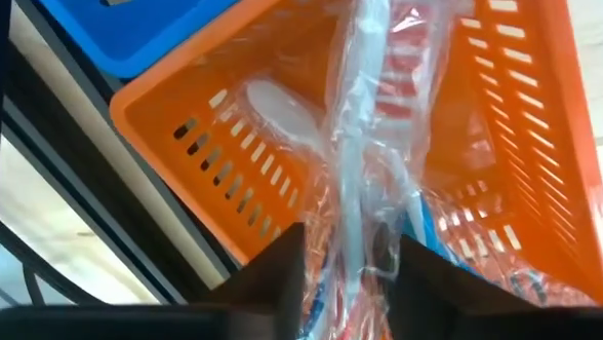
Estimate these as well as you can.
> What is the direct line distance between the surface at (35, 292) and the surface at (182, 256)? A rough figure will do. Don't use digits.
One hundred forty-three millimetres.
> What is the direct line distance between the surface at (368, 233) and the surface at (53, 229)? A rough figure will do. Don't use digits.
Two hundred thirty-one millimetres.
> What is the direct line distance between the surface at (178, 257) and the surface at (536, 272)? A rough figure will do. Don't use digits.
One hundred ninety-nine millimetres.
